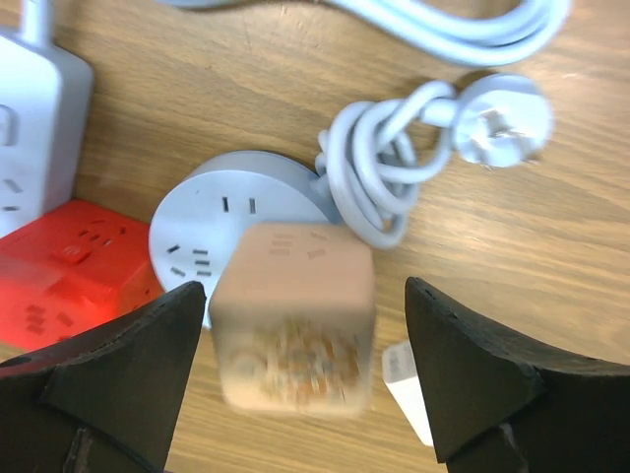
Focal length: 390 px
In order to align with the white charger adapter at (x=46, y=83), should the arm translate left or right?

left

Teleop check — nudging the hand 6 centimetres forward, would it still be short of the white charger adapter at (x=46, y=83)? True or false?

true

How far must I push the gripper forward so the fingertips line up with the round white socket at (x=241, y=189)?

4.7 centimetres

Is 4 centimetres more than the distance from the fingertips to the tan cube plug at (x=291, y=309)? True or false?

true

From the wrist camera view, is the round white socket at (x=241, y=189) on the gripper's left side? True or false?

true

